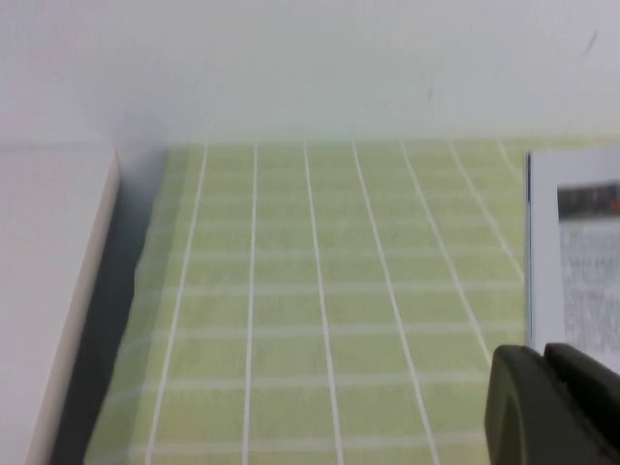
the surface at [244, 68] distance to camera	0.542 m
less depth (the surface at [335, 218] vs the surface at [470, 395])	the surface at [470, 395]
est. distance the surface at [335, 218] to the surface at [345, 277]	0.076 m
spatial distance the surface at [275, 29] to the surface at [87, 258]	0.256 m
d(the surface at [470, 395], the surface at [264, 416])	0.117 m
the surface at [275, 29] distance from viewpoint	0.523 m
farther from camera (the surface at [264, 416] vs the surface at [87, 258])	the surface at [87, 258]
